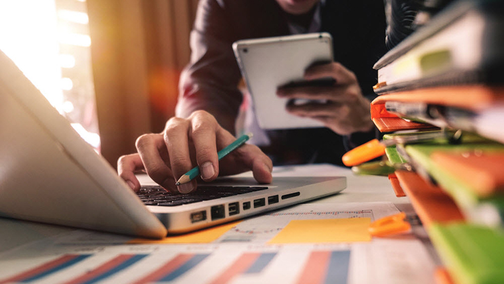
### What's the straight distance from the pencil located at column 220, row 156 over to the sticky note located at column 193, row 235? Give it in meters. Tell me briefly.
Around 0.147 metres.

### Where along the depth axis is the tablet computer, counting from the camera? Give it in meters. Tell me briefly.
About 0.768 metres from the camera.

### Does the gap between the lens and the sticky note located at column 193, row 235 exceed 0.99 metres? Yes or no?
no

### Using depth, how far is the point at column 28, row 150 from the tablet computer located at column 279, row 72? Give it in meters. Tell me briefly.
Around 0.425 metres, point to point.

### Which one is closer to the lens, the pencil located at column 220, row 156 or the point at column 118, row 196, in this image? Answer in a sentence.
Pretty sure it's the point at column 118, row 196.

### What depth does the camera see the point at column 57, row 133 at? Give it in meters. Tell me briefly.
Around 0.376 metres.

